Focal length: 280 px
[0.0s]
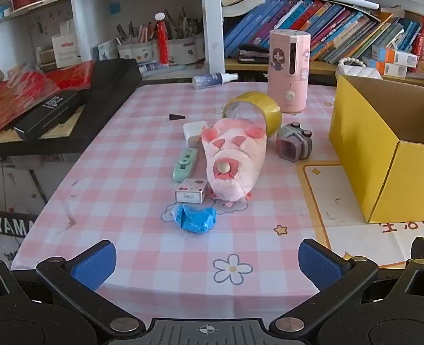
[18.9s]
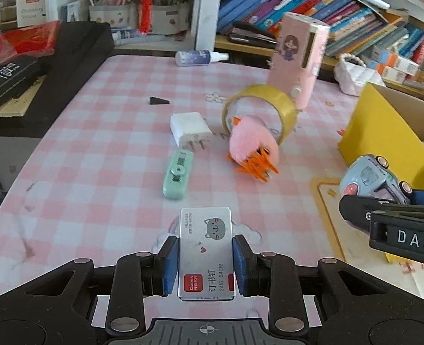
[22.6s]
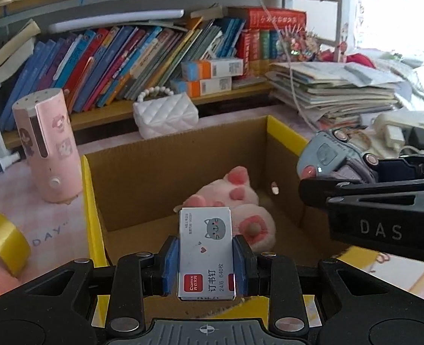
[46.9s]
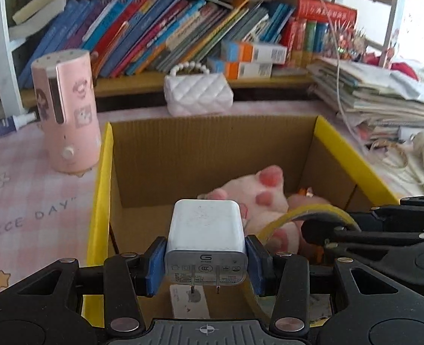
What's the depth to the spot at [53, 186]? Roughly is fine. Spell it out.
three hundred fifty-five millimetres
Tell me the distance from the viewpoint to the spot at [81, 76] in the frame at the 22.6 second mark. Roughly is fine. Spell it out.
five hundred sixty-five millimetres
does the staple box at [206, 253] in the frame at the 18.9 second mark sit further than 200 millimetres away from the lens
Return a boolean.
false
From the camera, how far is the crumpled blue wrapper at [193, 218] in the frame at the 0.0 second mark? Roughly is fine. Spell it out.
three hundred eight millimetres
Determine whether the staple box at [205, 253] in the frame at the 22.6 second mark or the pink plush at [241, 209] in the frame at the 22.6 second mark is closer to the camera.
the staple box
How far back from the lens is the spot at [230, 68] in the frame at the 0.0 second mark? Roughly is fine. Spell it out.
seven hundred thirty-four millimetres
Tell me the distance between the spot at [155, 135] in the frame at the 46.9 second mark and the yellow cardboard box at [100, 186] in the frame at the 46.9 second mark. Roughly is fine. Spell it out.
ninety-seven millimetres
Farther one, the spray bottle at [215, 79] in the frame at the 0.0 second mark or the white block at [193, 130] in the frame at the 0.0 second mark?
the spray bottle
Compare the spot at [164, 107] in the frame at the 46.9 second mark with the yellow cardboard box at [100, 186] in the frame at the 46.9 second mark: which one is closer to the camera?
the yellow cardboard box at [100, 186] in the frame at the 46.9 second mark
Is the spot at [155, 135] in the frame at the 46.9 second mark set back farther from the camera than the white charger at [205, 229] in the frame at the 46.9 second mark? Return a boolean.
true
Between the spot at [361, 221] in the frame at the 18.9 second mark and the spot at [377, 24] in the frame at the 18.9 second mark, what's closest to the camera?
the spot at [361, 221] in the frame at the 18.9 second mark
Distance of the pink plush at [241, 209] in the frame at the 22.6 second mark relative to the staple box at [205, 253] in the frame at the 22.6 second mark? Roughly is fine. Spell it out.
one hundred fifty-three millimetres
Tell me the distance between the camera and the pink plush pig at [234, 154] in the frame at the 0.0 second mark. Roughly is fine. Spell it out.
three hundred thirty-one millimetres
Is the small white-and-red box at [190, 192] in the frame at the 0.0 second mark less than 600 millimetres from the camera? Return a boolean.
true
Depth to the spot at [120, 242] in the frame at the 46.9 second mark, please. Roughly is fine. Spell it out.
two hundred seventy millimetres
